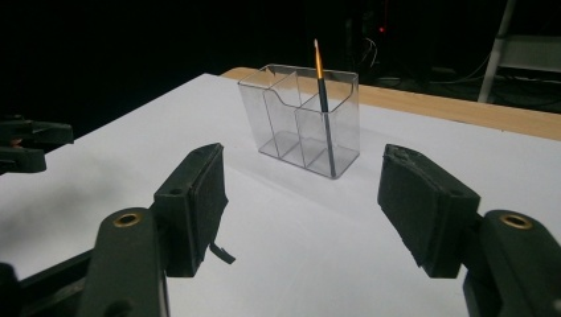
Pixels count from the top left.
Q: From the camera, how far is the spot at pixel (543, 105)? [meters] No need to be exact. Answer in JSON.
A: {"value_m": 1.46}
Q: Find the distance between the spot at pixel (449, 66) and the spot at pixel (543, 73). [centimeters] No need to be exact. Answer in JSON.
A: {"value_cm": 47}
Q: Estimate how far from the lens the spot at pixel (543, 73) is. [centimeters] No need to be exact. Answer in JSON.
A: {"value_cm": 159}
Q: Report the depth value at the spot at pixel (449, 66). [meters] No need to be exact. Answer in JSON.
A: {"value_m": 1.87}
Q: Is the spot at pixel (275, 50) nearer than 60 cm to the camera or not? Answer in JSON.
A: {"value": false}
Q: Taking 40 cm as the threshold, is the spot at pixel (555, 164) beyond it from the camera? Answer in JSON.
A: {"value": false}
